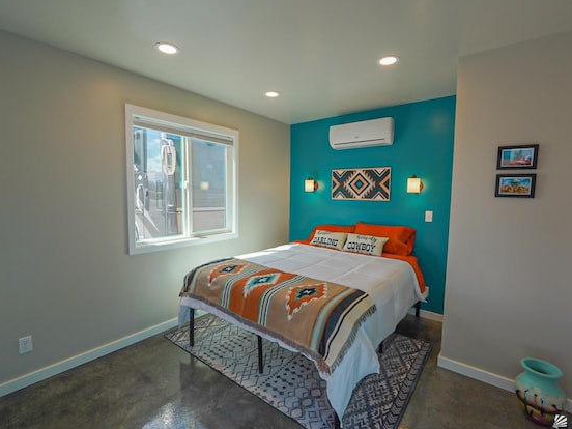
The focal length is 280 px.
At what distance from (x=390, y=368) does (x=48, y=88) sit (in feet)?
11.3

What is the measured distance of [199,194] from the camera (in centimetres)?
330

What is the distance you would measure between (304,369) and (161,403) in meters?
1.07

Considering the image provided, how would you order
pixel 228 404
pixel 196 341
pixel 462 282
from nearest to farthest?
pixel 228 404 → pixel 462 282 → pixel 196 341

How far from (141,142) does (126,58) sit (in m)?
0.76

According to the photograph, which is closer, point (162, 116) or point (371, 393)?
point (371, 393)

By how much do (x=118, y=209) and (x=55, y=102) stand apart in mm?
942

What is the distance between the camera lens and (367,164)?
3681 mm

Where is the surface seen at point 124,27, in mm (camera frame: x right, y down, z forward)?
(-1064, -1234, 1801)

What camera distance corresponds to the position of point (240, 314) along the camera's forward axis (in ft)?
6.89

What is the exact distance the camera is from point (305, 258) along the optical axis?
294 cm

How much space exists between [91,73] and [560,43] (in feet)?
11.2

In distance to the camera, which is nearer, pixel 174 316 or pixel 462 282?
pixel 462 282

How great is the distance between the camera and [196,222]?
10.8 feet

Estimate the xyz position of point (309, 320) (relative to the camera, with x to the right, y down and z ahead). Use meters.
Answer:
(0.15, 0.67, 1.74)

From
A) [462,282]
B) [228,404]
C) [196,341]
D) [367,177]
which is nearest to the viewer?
[228,404]

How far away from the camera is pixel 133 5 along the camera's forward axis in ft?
5.19

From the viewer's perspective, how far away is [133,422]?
5.65 ft

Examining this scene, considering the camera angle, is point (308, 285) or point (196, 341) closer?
point (308, 285)

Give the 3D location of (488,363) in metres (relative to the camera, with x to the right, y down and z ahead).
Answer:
(1.56, 1.15, 2.15)

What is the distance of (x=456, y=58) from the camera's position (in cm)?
217

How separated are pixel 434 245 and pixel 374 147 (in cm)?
141

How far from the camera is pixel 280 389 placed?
203 cm
